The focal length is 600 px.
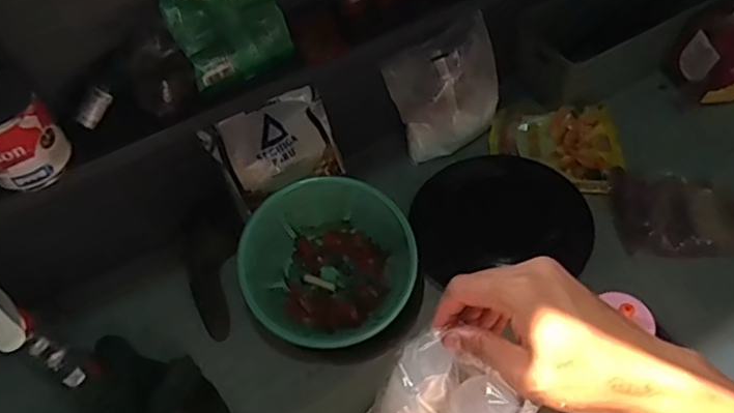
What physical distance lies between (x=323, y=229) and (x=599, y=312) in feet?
1.436

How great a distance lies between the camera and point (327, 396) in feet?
2.206

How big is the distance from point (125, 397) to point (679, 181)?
0.685 meters

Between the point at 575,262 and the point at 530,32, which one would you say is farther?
the point at 530,32

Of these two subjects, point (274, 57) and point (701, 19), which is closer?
point (274, 57)

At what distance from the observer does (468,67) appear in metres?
0.770

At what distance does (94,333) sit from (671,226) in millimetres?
713

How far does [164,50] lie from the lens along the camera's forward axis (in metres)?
0.570

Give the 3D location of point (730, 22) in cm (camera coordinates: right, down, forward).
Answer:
(51.7, -26.2, 84.0)

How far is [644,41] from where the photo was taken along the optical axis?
34.14 inches

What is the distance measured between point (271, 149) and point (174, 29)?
0.178 m

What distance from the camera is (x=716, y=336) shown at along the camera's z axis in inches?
27.02

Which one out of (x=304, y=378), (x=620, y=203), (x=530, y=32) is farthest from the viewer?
(x=530, y=32)

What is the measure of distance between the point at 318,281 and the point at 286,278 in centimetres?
4.1

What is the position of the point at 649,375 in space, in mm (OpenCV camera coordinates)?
(156, 93, 330)

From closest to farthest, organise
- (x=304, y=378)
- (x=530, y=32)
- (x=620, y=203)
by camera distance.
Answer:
1. (x=304, y=378)
2. (x=620, y=203)
3. (x=530, y=32)

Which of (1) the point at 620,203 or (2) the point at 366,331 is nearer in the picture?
(2) the point at 366,331

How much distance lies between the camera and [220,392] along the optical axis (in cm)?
68.1

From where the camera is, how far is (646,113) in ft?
2.884

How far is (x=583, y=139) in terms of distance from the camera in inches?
32.84

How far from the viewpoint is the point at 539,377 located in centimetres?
34.7

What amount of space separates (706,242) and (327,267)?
45.6 cm

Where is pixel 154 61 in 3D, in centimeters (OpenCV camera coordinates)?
(-19.9, -13.7, 56.3)
